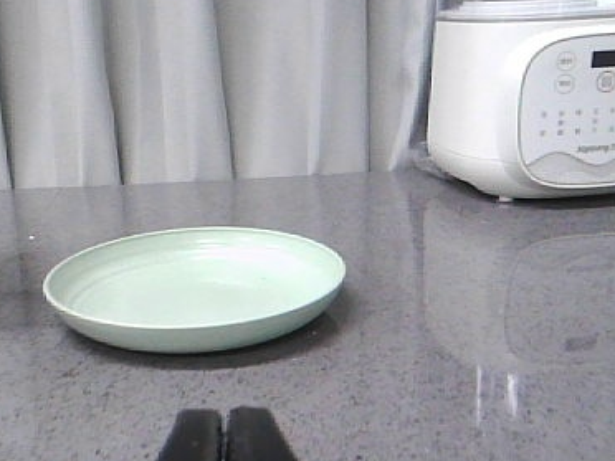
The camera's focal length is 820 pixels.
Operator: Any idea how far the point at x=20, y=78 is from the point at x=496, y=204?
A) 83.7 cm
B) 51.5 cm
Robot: B
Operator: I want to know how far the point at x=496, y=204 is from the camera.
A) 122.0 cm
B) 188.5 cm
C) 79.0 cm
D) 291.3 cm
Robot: C
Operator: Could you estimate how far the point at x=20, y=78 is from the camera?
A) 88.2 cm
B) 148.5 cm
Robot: A
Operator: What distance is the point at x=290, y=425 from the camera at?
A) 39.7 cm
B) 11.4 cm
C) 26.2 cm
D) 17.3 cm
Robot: A
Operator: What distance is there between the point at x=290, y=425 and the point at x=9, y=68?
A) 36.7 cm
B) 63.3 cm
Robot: B
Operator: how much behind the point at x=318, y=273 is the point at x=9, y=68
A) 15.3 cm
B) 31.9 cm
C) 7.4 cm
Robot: B
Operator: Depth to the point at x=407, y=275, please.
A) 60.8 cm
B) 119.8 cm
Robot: A
